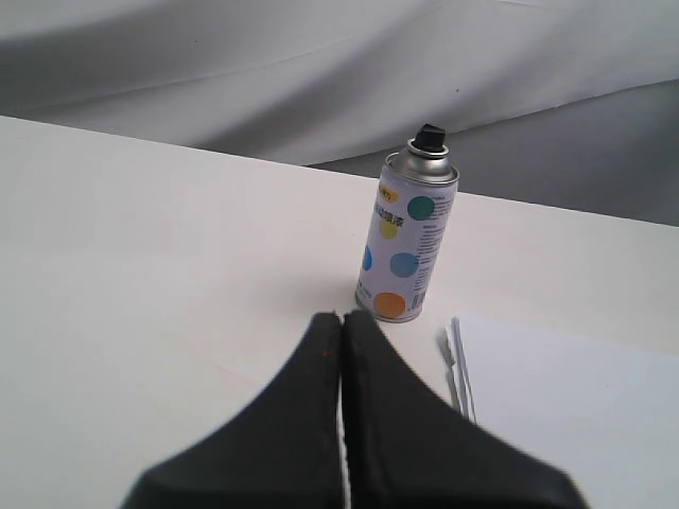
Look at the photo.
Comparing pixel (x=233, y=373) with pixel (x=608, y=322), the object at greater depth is pixel (x=608, y=322).
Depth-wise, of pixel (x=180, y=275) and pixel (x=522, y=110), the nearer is pixel (x=180, y=275).
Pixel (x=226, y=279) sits 17.9 in from the camera.
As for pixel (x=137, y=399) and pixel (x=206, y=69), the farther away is pixel (x=206, y=69).
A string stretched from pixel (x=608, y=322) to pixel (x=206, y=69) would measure 26.3 in.
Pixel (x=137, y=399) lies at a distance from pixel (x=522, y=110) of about 31.4 in.
